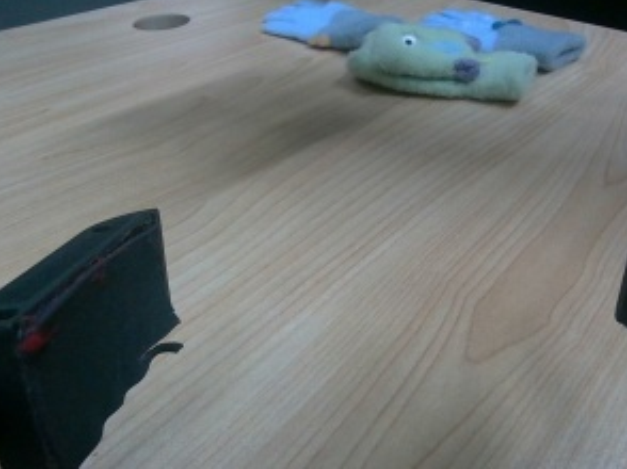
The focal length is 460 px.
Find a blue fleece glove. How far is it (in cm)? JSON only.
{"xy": [555, 47], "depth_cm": 31.8}
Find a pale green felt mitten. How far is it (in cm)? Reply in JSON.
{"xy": [416, 58], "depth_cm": 28.9}
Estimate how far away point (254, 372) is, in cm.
14.2
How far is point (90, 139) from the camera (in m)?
0.25
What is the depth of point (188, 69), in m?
0.33
